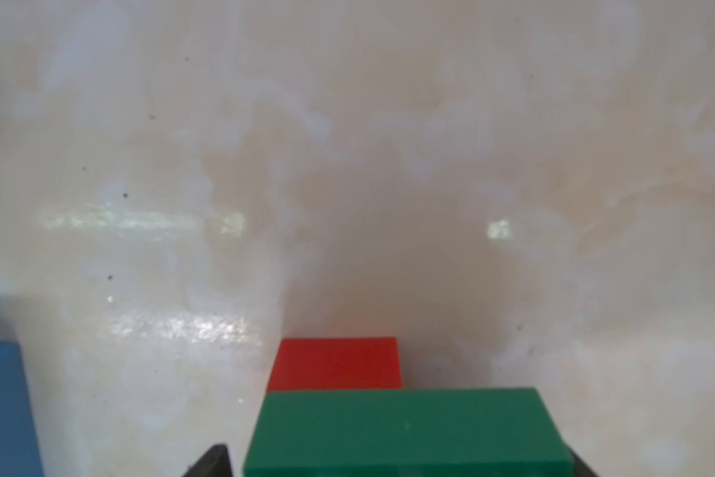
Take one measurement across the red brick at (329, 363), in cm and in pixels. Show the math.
Real size ≈ 3.2 cm
Edge pixels: (274, 365), (399, 362)
Size in the image = √((399 - 274)² + (365 - 362)²) = 125 px
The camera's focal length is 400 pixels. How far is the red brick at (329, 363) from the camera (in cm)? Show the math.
Depth = focal length · real size / size in the image = 400 · 3.2 / 125 = 10.2 cm
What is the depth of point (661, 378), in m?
0.122
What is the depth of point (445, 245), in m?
0.104
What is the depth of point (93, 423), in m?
0.119
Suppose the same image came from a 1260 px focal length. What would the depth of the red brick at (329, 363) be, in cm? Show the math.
Depth = focal length · real size / size in the image = 1260 · 3.2 / 125 = 32.3 cm
